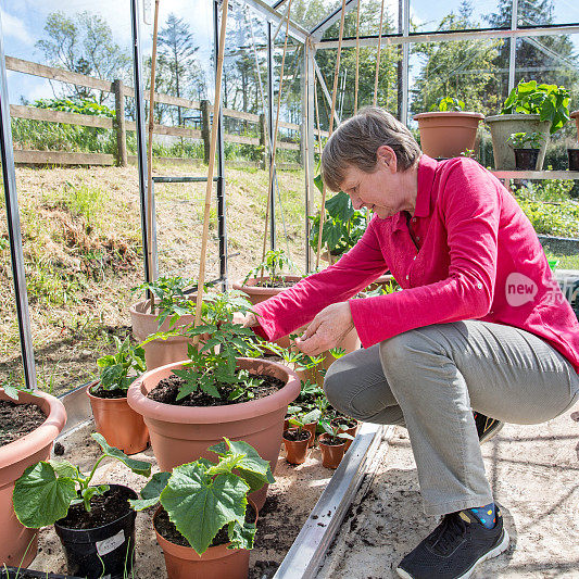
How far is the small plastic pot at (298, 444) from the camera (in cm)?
189.0
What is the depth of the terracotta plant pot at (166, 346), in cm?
220.5
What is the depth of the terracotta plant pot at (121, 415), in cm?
194.0
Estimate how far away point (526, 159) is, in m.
3.285
